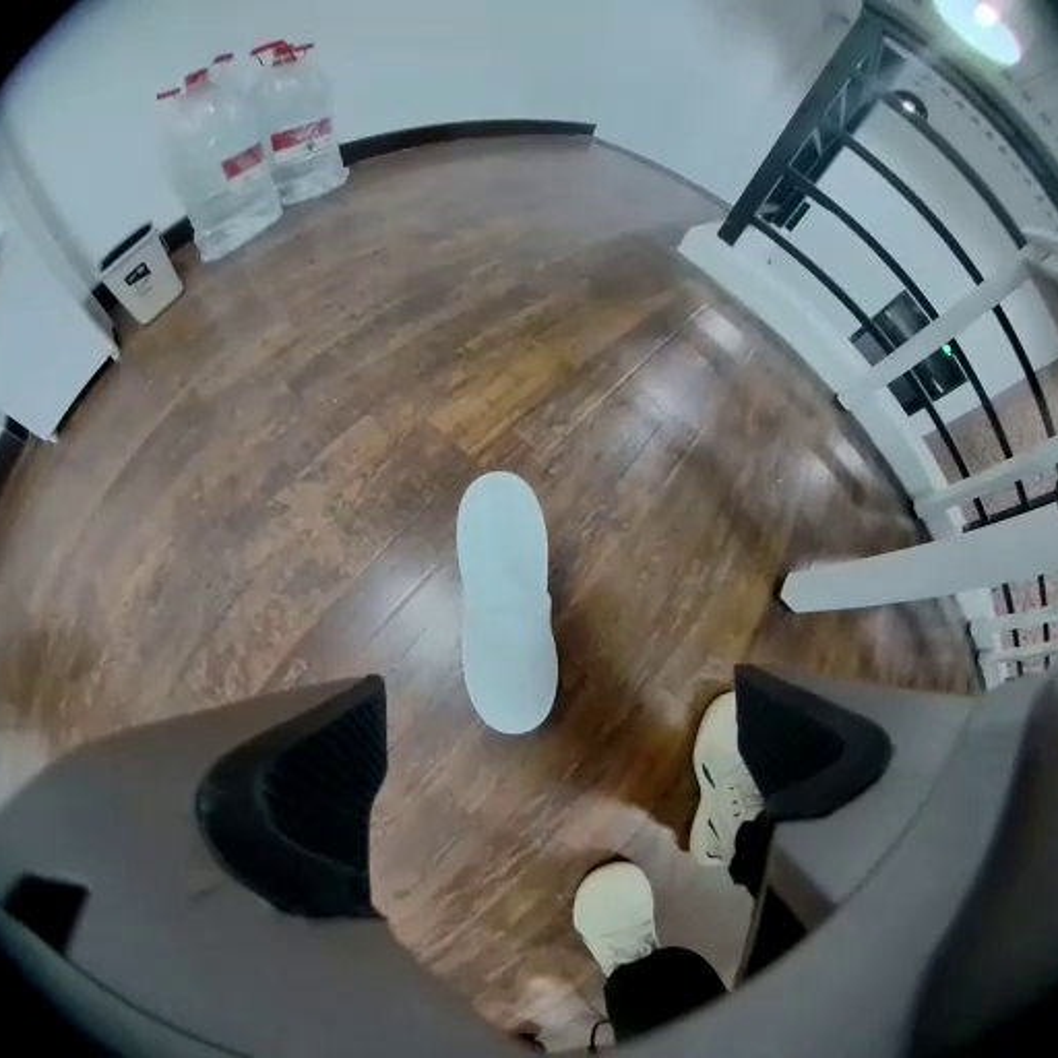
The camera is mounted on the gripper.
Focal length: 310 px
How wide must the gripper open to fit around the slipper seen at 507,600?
Something like 0.112 meters.
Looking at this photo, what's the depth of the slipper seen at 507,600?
That's 0.379 meters.
